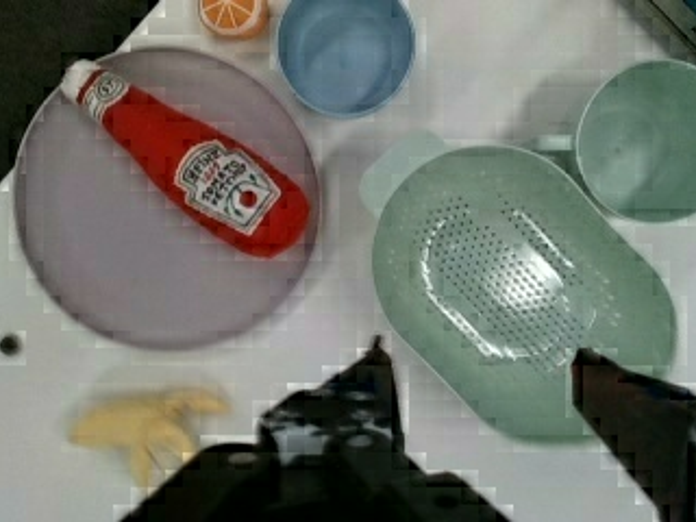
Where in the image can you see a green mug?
(655,138)

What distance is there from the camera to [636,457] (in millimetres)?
149

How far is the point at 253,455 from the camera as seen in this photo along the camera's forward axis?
104 millimetres

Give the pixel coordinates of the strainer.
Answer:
[523, 288]

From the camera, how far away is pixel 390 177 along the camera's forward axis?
556mm

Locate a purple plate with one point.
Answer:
[105,270]

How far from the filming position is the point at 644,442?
0.14 metres

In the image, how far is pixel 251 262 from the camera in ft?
1.89

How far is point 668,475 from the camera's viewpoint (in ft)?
0.43

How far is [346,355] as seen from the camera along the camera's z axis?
579mm

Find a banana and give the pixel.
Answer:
[148, 425]

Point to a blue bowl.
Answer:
(344, 51)

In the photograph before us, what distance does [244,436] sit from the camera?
57.9 cm

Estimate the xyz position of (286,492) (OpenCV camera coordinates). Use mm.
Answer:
(-10, 36, 104)

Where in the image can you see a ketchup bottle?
(190,181)
